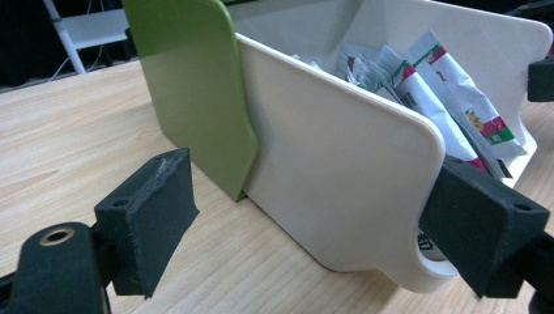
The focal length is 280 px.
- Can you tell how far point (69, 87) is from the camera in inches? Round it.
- 13 inches
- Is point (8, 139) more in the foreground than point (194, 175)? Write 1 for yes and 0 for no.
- 0
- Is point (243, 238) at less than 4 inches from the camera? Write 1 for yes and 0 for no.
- 0
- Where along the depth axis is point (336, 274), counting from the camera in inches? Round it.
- 6 inches
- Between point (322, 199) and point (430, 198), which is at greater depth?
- Point (322, 199)
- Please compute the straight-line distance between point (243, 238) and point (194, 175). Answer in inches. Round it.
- 3 inches
